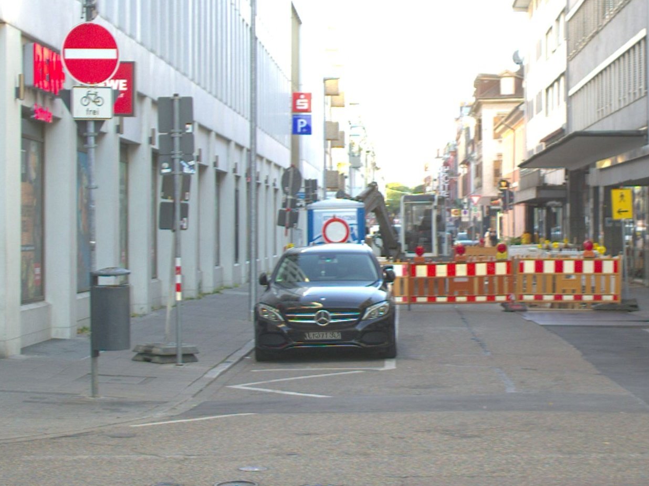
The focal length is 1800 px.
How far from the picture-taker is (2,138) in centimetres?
2066

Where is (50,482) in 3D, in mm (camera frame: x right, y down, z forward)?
(-1731, 1502, 11377)

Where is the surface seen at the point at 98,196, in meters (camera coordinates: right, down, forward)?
(-3.53, -0.72, 28.20)

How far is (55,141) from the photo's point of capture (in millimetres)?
24451

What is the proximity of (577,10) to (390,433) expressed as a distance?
6447 centimetres

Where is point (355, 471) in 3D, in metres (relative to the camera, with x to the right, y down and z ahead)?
(0.21, 1.49, 11.79)

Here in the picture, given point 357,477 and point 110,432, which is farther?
point 110,432

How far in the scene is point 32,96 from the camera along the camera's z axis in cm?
2113

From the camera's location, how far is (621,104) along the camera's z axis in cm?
6086

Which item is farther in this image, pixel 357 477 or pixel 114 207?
pixel 114 207

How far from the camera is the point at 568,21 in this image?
262 feet

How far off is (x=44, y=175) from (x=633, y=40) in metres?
36.1

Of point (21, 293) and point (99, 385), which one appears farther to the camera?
point (21, 293)

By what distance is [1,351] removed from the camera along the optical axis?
20715mm

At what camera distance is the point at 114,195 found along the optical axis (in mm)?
28414

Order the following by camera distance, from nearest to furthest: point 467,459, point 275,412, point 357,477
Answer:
point 357,477 < point 467,459 < point 275,412

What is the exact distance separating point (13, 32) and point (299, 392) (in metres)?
5.69

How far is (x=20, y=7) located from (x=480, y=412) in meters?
8.00

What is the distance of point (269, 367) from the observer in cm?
2182

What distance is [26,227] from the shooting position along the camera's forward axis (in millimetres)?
20995

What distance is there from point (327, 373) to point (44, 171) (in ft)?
19.2

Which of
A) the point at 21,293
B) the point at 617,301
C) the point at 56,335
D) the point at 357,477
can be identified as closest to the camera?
the point at 357,477

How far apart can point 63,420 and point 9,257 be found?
5719 millimetres
